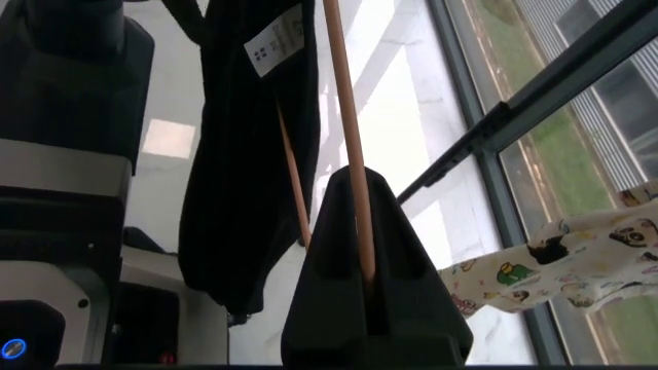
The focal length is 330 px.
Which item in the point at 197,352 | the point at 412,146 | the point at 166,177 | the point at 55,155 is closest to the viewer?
the point at 55,155

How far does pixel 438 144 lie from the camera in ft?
5.213

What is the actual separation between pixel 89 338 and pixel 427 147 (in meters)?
1.459

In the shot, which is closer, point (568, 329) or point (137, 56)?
point (137, 56)

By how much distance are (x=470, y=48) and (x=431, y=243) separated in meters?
1.134

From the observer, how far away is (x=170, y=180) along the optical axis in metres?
1.059

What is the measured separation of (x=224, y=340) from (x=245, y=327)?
0.739ft

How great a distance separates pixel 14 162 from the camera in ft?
1.073

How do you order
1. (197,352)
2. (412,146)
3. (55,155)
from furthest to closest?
(412,146) → (197,352) → (55,155)

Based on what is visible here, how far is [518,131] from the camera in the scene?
1.518 metres

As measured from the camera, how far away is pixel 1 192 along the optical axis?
0.311 m

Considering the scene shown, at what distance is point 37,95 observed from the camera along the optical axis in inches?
13.59

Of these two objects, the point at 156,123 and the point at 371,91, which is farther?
the point at 371,91

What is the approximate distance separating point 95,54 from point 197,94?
0.905 metres

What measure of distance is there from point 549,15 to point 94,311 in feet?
5.713

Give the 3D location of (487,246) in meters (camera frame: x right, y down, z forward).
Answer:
(0.688, 0.267, 1.423)

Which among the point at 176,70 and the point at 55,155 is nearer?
the point at 55,155

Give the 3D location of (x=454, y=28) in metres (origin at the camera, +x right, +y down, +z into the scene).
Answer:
(0.751, -0.924, 1.952)

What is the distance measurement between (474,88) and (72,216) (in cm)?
179.9

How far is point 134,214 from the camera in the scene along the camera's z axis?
0.977m

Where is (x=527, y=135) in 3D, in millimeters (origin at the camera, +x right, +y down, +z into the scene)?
(934, -229, 1539)

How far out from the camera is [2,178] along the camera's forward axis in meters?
0.316

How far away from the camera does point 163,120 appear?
44.67 inches
